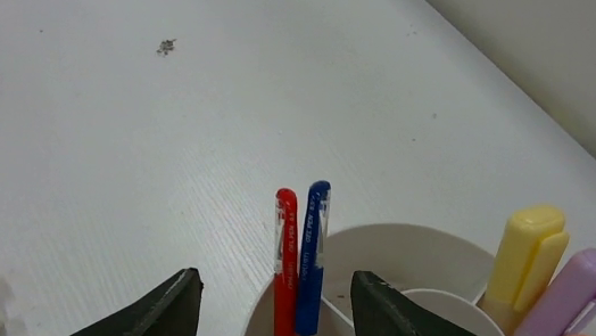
(1) If the gripper moved a little to the left in this view, would it get closer to the yellow marker @ [524, 254]?
(1) yes
(2) no
Solution: 2
(2) A stop to keep the yellow marker @ [524, 254] from being shoved away by the gripper should go on which side of the yellow marker @ [524, 254], right or left, in the camera's view?
(1) right
(2) left
Solution: 1
(3) Taking horizontal pixel position as a number rising toward the right, does the purple marker @ [573, 293] score higher than the blue pen @ [311, 254]?
(1) no
(2) yes
Solution: 2
(4) If a tool must reach the red pen @ [286, 254] from the side not facing the purple marker @ [573, 293], is that right or left, from the camera's view?
(1) left
(2) right
Solution: 1
